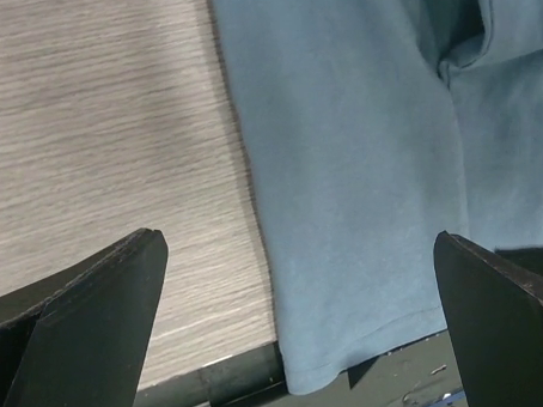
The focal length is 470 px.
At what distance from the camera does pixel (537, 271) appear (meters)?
Maybe 0.195 meters.

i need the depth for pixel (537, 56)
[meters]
Approximately 0.255 meters.

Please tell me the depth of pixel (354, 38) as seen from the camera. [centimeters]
Looks like 23.7 centimeters.

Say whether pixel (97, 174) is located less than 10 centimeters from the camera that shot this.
No

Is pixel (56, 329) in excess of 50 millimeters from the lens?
Yes

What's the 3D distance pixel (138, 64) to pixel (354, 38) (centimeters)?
Somewhere around 10.8 centimeters.

